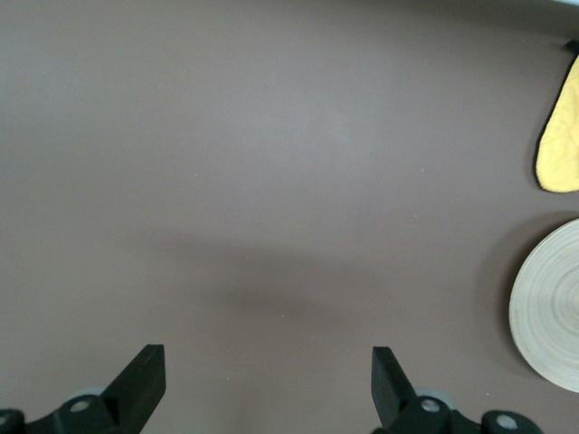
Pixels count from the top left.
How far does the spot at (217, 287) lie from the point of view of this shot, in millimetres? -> I'd estimate 595 mm.
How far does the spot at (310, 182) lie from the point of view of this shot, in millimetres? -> I'd estimate 574 mm.
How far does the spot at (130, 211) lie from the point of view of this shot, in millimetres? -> I'd estimate 583 mm.
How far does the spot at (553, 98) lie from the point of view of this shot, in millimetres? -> I'd estimate 553 mm.
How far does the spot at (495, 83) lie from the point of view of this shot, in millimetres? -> I'd estimate 552 mm.
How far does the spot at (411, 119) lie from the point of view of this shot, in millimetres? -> I'd estimate 561 mm.
